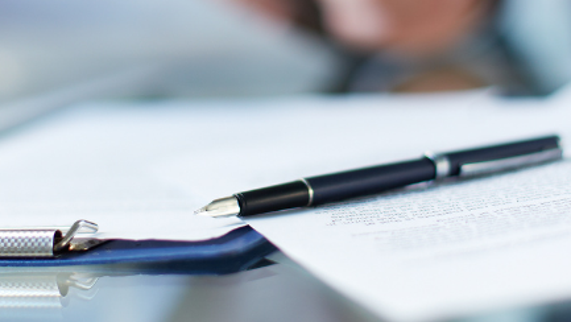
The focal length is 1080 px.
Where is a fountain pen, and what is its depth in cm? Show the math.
Location: (389, 178)
Opposite edges: (197, 213), (561, 147)
Apparent size = √((561 - 197)² + (213 - 147)²) = 370 px
Actual size ≈ 13.0 cm
Depth = focal length · actual size / apparent size = 1080 · 13.0 / 370 = 37.9 cm
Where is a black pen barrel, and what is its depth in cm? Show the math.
Location: (369, 180)
Opposite edges: (313, 192), (434, 168)
Apparent size = √((434 - 313)² + (192 - 168)²) = 123 px
Actual size ≈ 4.3 cm
Depth = focal length · actual size / apparent size = 1080 · 4.3 / 123 = 37.8 cm
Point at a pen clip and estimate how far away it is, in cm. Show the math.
Location: (509, 162)
Opposite edges: (458, 174), (561, 153)
Apparent size = √((561 - 458)² + (174 - 153)²) = 105 px
Actual size ≈ 3.9 cm
Depth = focal length · actual size / apparent size = 1080 · 3.9 / 105 = 40.1 cm
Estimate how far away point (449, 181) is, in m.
0.396
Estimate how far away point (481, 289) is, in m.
0.305
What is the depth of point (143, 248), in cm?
34.2
